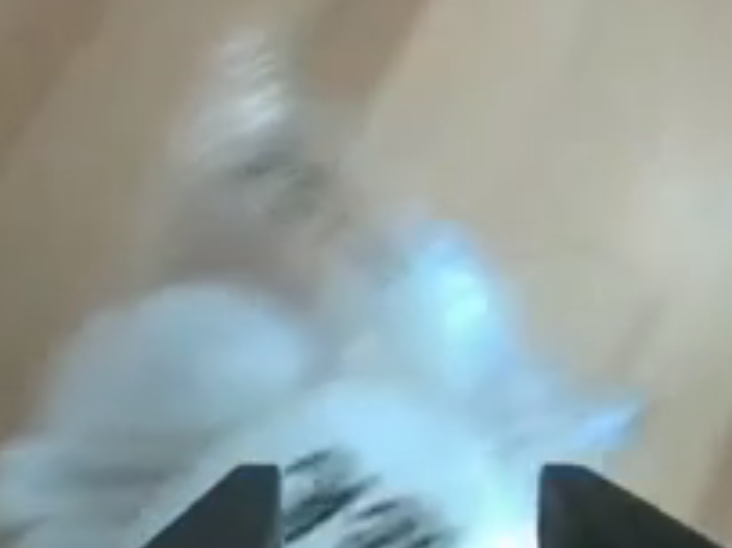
For this photo, is the spot at pixel (510, 495) or the spot at pixel (629, 420) closer to the camera? Answer: spot at pixel (510, 495)
Of the spot at pixel (524, 210) and the spot at pixel (120, 189), which is a longer way from the camera? Answer: spot at pixel (524, 210)
If you measured straight from the spot at pixel (524, 210) to the spot at pixel (409, 401) with a ruler, what would you get, in inches? Number only. Answer: 2.2
How far away does the spot at pixel (409, 401) sit from the point where this was shot, in inches? Number only. Answer: 5.6
